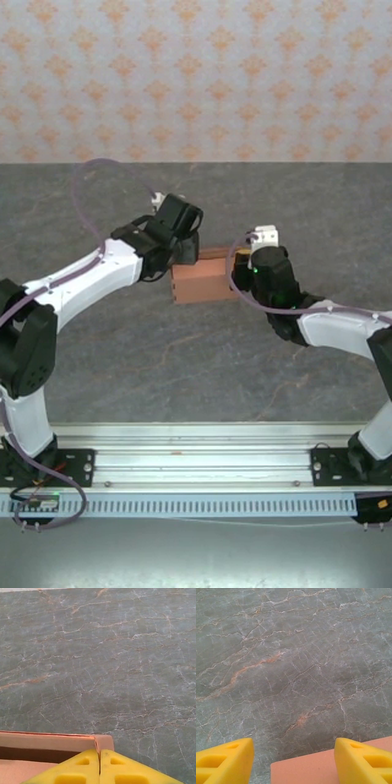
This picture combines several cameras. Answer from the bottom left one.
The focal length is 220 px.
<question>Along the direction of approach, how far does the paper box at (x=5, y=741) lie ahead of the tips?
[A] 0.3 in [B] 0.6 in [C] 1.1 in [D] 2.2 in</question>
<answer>C</answer>
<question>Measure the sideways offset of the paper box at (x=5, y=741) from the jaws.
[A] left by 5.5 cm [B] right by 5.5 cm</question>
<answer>A</answer>
